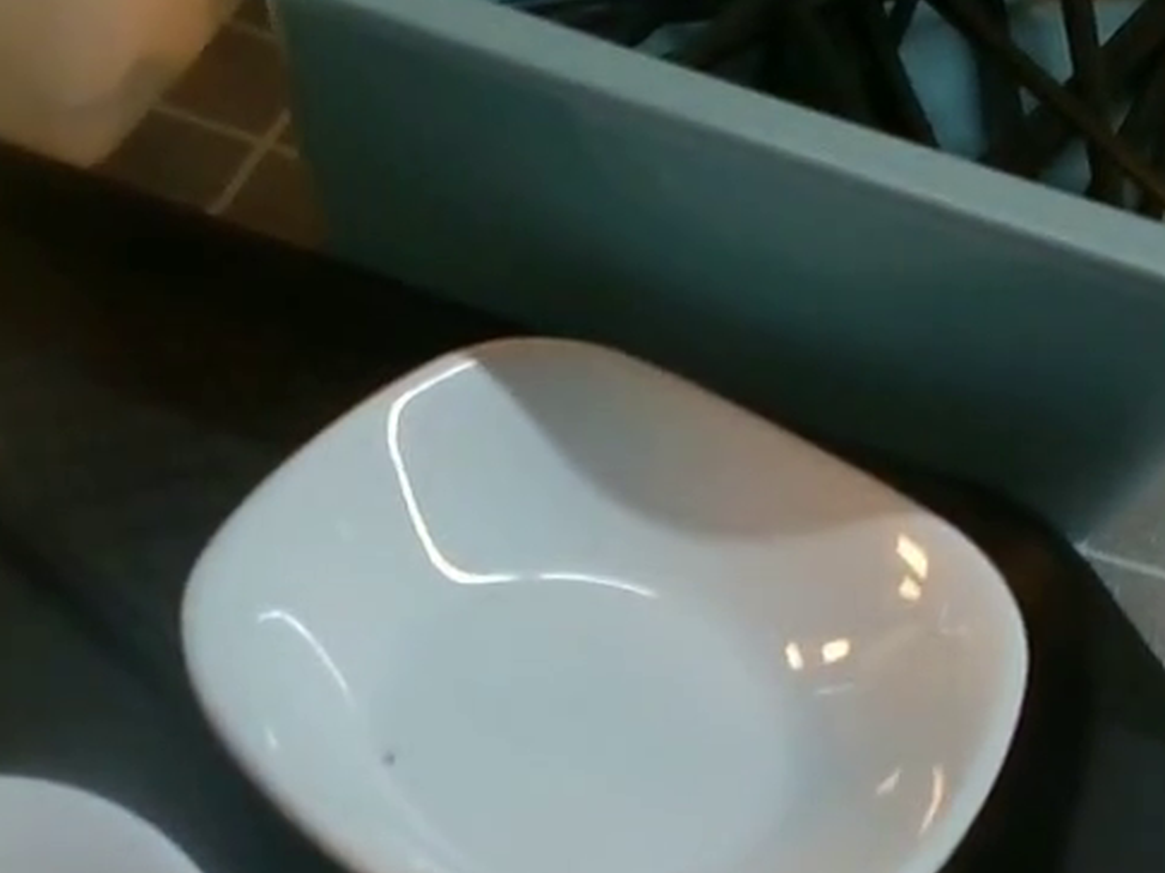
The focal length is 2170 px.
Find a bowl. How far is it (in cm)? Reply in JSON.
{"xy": [612, 658], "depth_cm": 38.6}
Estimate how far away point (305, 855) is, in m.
0.355
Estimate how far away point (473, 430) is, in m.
0.391
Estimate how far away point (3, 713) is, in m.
0.365
